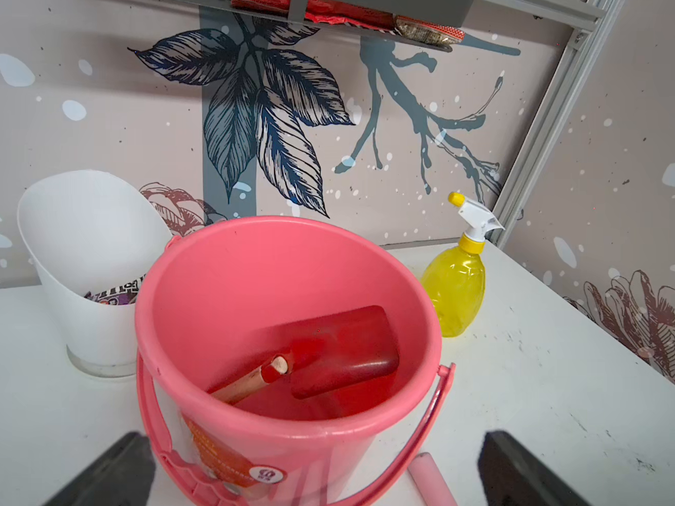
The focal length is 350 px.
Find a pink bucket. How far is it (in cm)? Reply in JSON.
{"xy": [204, 279], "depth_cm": 29.8}
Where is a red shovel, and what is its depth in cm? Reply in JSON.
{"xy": [337, 354], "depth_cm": 28.6}
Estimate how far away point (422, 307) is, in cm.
25.9
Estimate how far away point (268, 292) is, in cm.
34.8
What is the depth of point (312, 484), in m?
0.22
